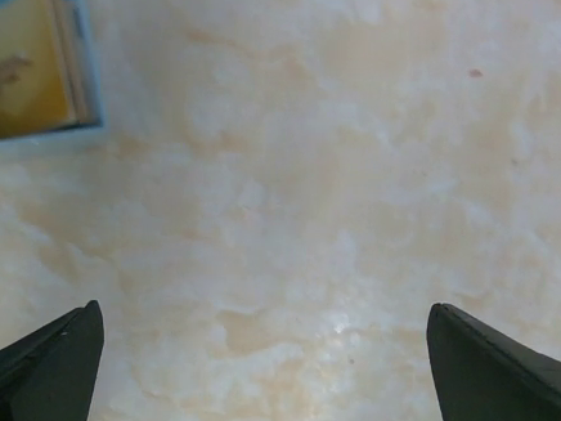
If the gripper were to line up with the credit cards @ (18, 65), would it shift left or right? left
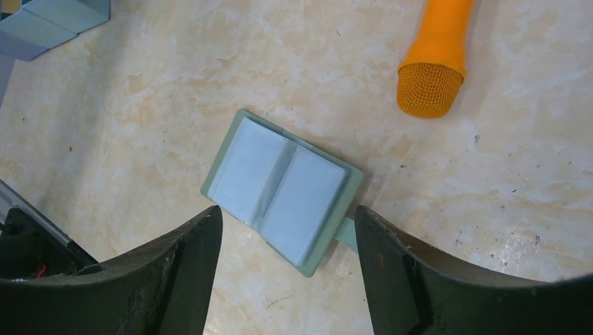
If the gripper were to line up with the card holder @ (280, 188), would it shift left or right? left
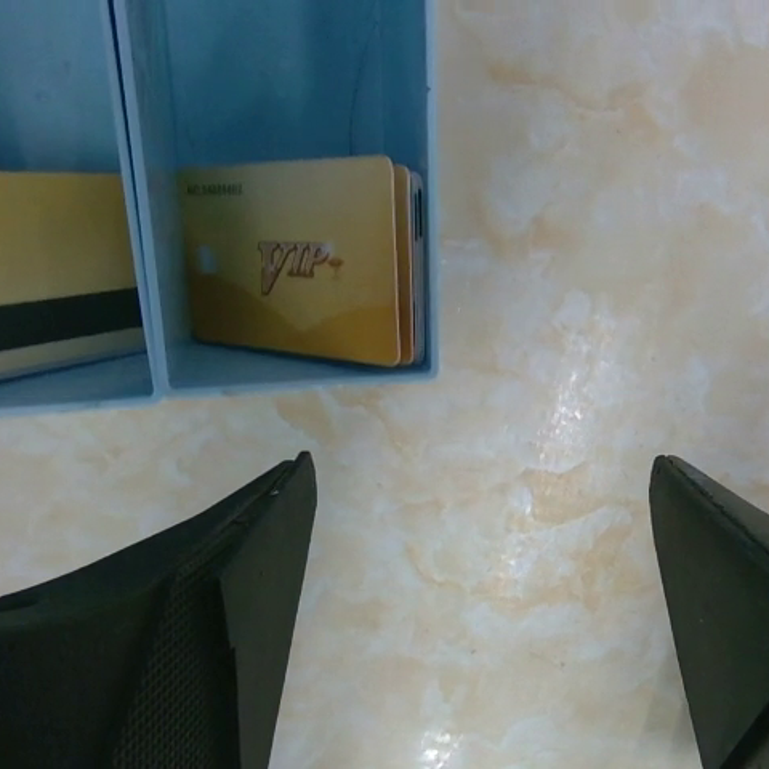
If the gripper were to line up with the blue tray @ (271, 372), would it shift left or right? left
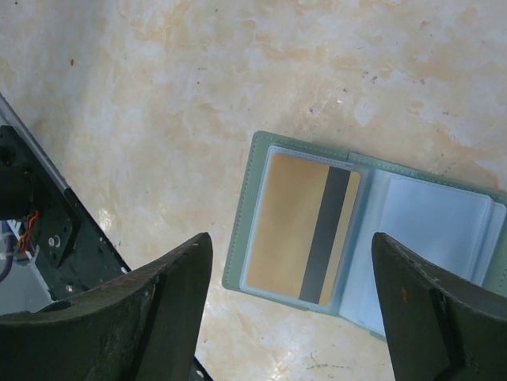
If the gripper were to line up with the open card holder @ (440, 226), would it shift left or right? right
